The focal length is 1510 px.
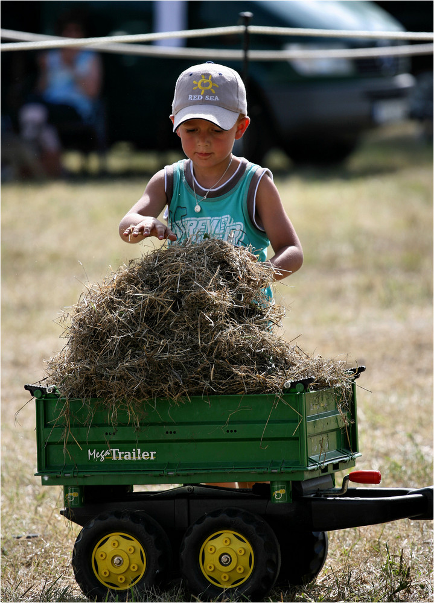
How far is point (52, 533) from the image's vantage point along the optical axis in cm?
703

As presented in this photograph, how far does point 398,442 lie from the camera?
30.1 ft

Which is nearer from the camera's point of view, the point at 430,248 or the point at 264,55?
the point at 264,55

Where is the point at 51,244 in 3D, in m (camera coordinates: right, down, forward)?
(-2.21, -0.76, 20.08)

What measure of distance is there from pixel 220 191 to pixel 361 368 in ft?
2.98

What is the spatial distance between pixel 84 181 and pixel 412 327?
10.1m

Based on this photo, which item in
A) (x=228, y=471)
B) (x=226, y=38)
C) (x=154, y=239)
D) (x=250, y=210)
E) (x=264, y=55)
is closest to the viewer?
(x=228, y=471)

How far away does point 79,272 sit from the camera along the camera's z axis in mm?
18672

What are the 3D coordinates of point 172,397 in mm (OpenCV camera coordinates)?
(-151, 323, 5082)

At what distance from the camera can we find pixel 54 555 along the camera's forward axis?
6.60 meters

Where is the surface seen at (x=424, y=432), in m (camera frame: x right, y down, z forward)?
(1.30, 0.82, 9.44)

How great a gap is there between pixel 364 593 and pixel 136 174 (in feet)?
61.3

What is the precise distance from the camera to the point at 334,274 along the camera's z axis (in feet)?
60.2

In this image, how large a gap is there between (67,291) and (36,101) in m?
8.25

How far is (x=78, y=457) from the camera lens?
532 cm

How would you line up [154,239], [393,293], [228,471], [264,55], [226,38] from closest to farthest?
[228,471] < [154,239] < [264,55] < [393,293] < [226,38]

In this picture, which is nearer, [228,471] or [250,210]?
[228,471]

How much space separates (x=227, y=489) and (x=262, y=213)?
3.76ft

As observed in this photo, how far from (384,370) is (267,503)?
7.02m

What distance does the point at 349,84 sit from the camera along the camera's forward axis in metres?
24.3

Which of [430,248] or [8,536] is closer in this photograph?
[8,536]

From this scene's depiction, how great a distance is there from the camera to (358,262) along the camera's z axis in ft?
62.0

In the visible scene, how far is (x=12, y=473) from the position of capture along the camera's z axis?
8437 mm
